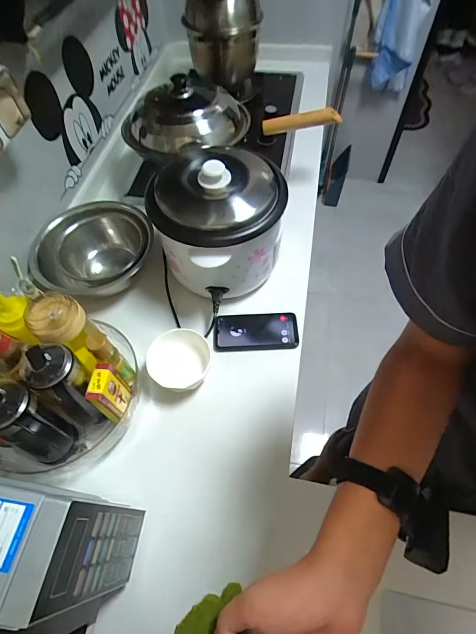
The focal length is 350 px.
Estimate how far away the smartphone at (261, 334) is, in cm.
70.4
